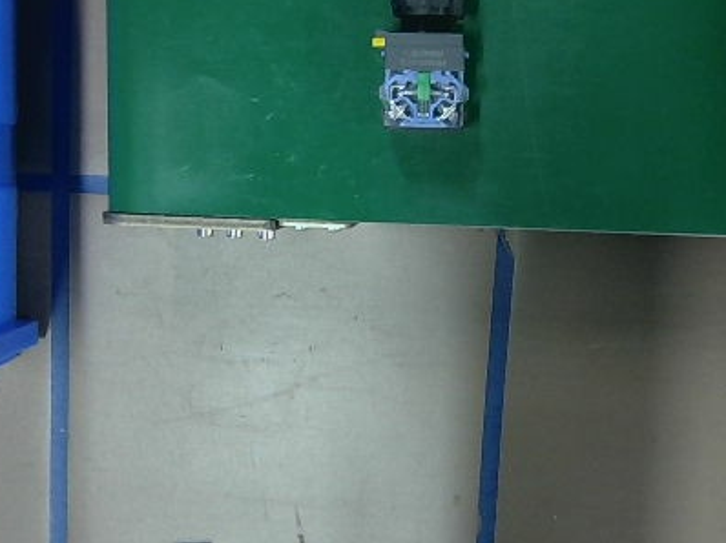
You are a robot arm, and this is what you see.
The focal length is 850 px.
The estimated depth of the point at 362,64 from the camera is 14.7 inches.
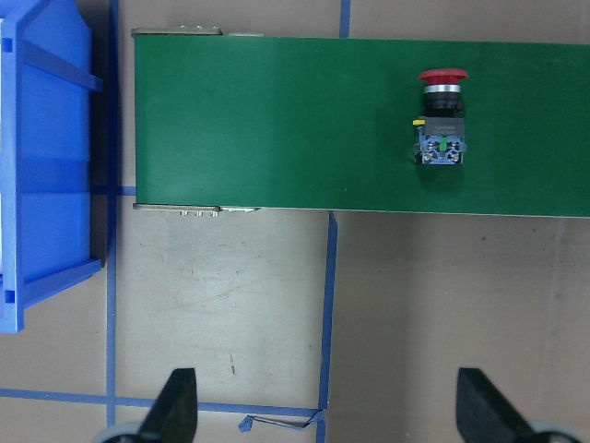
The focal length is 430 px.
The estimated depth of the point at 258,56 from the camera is 14.9 inches.
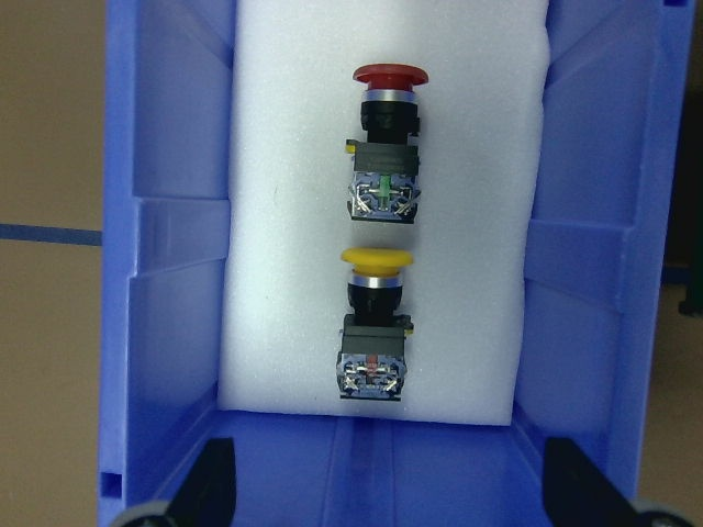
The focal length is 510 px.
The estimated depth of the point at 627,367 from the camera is 7.2 inches.
